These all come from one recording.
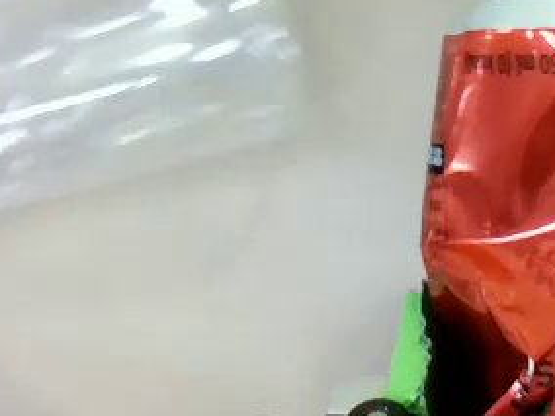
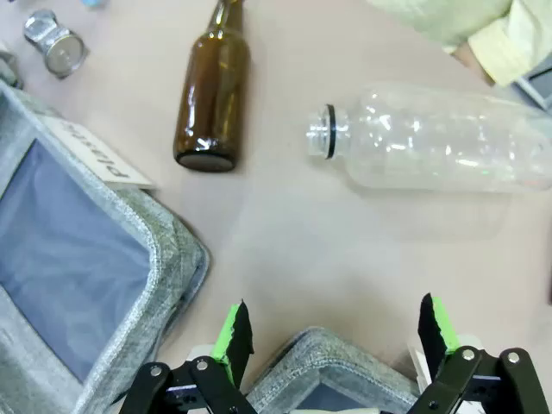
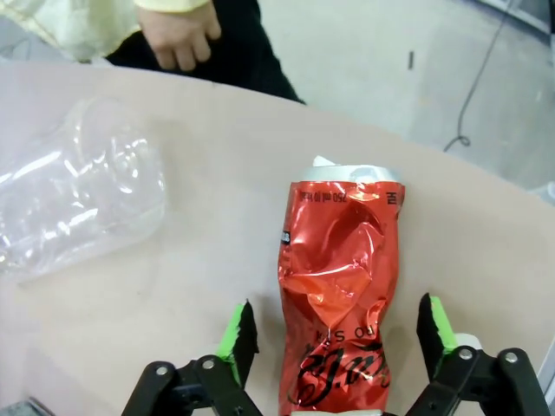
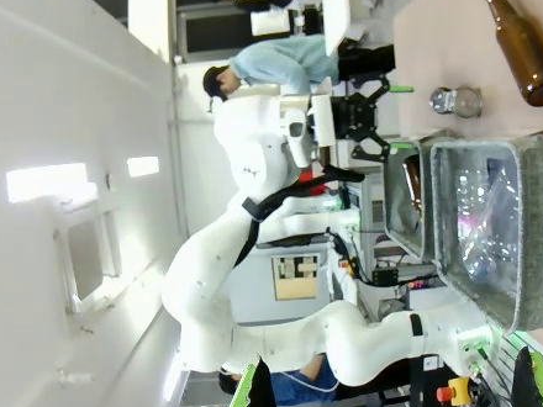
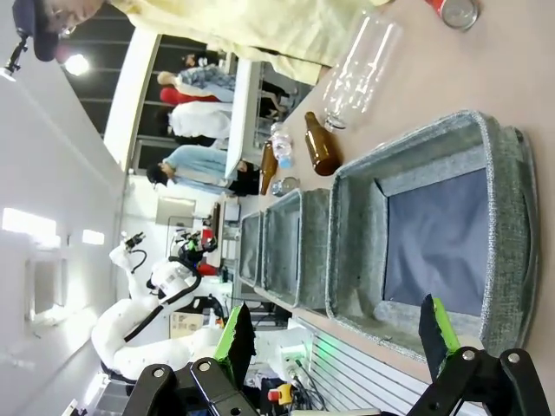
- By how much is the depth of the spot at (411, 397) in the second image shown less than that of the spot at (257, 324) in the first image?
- 0.093 m
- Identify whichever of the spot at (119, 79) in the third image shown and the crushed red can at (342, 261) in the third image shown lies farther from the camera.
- The spot at (119, 79) in the third image shown
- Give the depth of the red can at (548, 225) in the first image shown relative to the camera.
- 0.120 m
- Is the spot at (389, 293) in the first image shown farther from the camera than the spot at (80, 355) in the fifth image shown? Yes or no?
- No
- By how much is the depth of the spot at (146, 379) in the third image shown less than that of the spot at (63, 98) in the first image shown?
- 0.196 m
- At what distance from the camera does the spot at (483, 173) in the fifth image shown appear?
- 0.278 m
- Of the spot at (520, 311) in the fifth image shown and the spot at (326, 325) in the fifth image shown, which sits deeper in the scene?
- The spot at (326, 325) in the fifth image shown
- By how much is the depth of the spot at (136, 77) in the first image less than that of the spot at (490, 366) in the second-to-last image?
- 0.618 m
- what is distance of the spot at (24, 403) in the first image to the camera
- 0.289 m
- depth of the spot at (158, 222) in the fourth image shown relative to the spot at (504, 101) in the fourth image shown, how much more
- 4.534 m
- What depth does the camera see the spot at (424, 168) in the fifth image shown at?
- 0.369 m
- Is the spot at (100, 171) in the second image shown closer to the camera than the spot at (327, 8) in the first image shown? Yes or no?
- Yes
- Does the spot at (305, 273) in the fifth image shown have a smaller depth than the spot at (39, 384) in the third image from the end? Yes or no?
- No
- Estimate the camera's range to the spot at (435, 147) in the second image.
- 0.189 m
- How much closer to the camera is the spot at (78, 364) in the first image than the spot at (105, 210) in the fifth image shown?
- 4.628 m
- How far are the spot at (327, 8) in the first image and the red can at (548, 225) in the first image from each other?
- 0.149 m
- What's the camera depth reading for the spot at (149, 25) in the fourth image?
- 5.950 m
